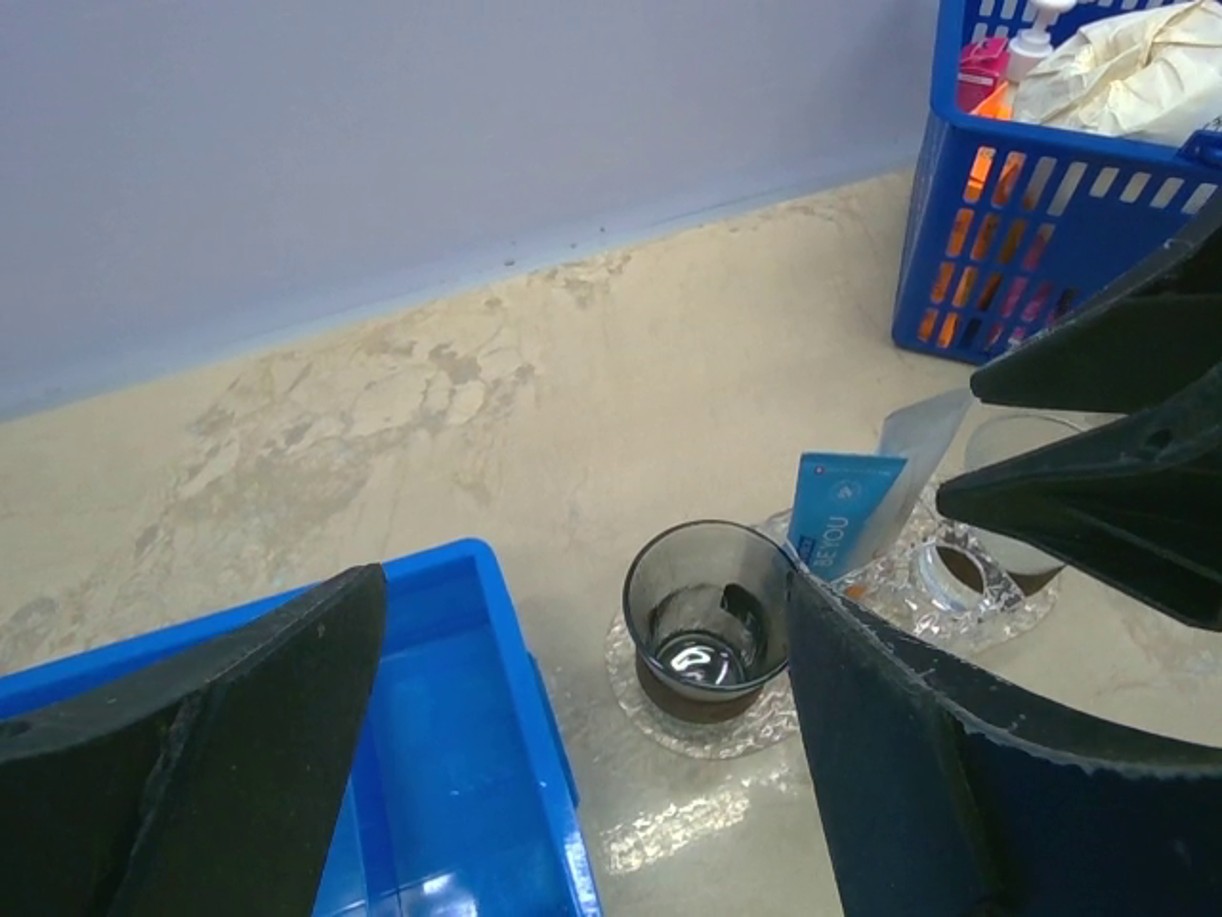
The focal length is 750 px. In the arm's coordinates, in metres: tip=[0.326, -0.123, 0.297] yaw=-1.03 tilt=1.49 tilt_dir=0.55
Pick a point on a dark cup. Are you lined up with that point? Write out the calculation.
Dark cup: pixel (707, 587)
Spot straight below the gripper: (618, 850)
Error right in the image ~ 0.048 m
Error up in the image ~ 0.110 m
Image right, in the arm's axes = (cos(yaw), sin(yaw)) = (cos(-1.03), sin(-1.03)) = (0.515, -0.857)
Image up, in the arm's axes = (-sin(yaw), cos(yaw)) = (0.857, 0.515)
Move = error right * image right + error up * image up = 0.048 * (0.515, -0.857) + 0.110 * (0.857, 0.515) = (0.119, 0.016) m
Goal = tip + move = (0.326, -0.123) + (0.119, 0.016) = (0.445, -0.107) m
Distance to move = sqrt(0.119**2 + 0.016**2) = 0.120 m
Lined up (within 0.02 m)? 0.120 >= 0.02, so no
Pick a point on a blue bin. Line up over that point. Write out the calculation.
Blue bin: pixel (1007, 249)
Spot straight below the gripper: (618, 850)
Error right in the image ~ 0.249 m
Error up in the image ~ 0.319 m
Image right, in the arm's axes = (cos(yaw), sin(yaw)) = (cos(-1.03), sin(-1.03)) = (0.515, -0.857)
Image up, in the arm's axes = (-sin(yaw), cos(yaw)) = (0.857, 0.515)
Move = error right * image right + error up * image up = 0.249 * (0.515, -0.857) + 0.319 * (0.857, 0.515) = (0.402, -0.049) m
Goal = tip + move = (0.326, -0.123) + (0.402, -0.049) = (0.728, -0.172) m
Distance to move = sqrt(0.402**2 + (-0.049)**2) = 0.405 m
Lined up before moving (within 0.02 m)? 0.405 >= 0.02, so no
